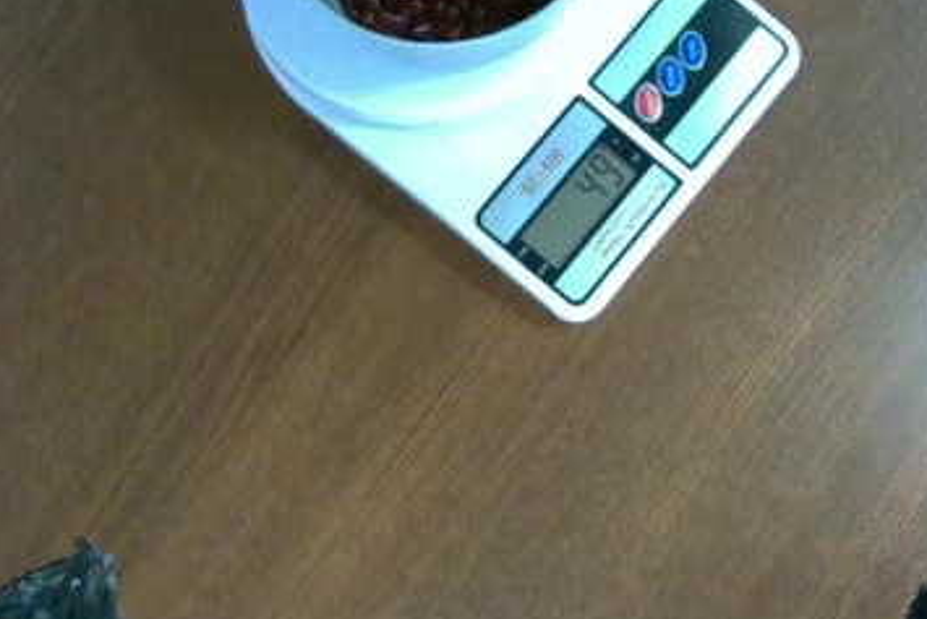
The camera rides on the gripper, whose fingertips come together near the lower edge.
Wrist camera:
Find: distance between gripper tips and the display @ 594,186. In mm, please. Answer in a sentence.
Measured from the fingertips, the display @ 594,186 is 263 mm away.
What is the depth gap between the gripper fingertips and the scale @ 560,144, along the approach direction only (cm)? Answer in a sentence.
The approach depth from the fingertips to the scale @ 560,144 is about 26.7 cm.
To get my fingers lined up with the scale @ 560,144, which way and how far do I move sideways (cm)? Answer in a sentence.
To line the gripper up with the scale @ 560,144, it needs to move 1.5 cm right.
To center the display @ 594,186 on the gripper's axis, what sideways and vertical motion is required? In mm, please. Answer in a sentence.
The in-plane displacement from the gripper axis to the display @ 594,186 amounts to 28 mm right and 32 mm down.
